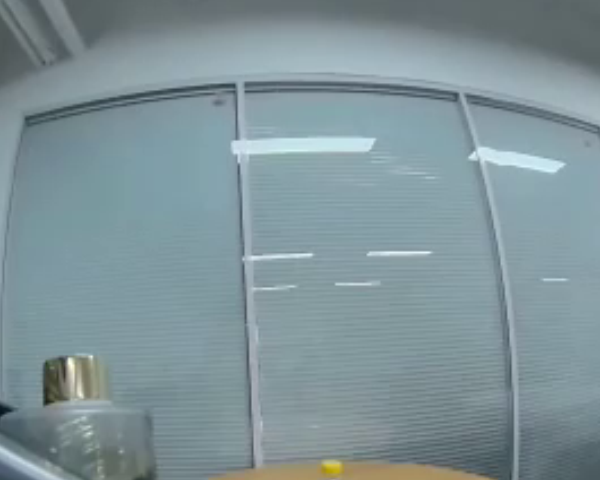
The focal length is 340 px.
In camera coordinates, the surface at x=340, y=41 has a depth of 1.7 metres.
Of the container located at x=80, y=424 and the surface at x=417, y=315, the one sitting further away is the surface at x=417, y=315.
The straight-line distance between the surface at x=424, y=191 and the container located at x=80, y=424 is 1.6 metres.
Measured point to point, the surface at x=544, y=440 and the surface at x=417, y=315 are 0.8 metres apart.
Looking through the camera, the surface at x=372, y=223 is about 1.4 metres away.
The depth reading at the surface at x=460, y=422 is 1.2 metres.
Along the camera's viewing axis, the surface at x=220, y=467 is 1.0 metres out.
